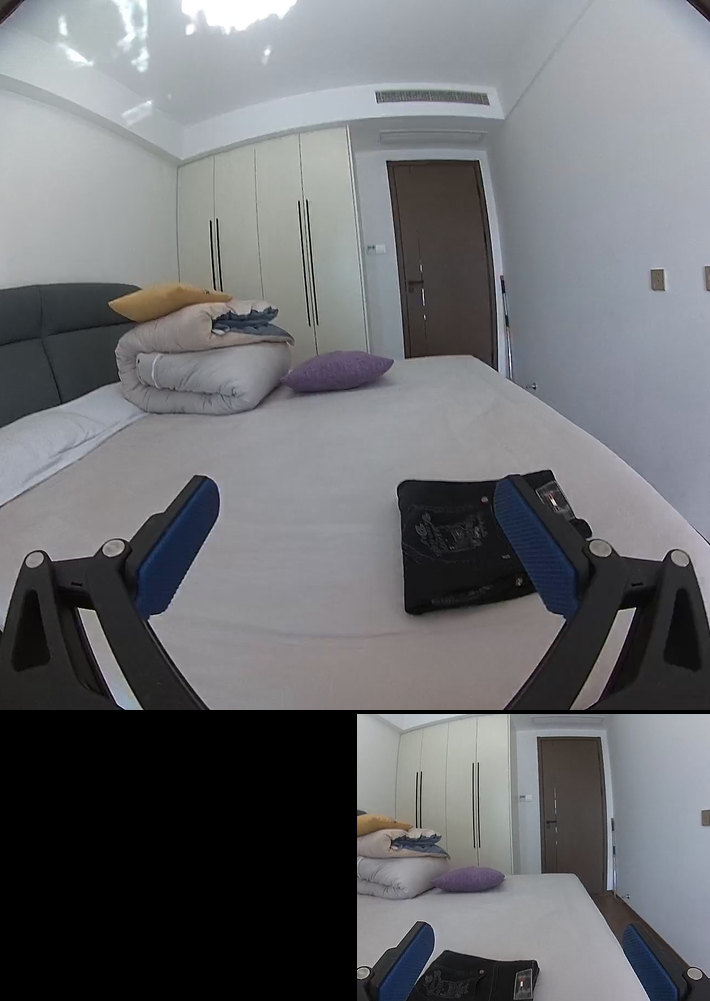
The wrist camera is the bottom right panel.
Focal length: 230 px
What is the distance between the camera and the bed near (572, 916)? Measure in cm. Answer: 88.9 centimeters
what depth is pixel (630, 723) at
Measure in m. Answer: 2.041 meters
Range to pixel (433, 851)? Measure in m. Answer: 1.513 meters
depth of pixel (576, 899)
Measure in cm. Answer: 112.8 centimeters
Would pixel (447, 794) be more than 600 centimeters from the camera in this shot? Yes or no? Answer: No
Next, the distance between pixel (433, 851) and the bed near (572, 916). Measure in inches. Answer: 43.3 inches
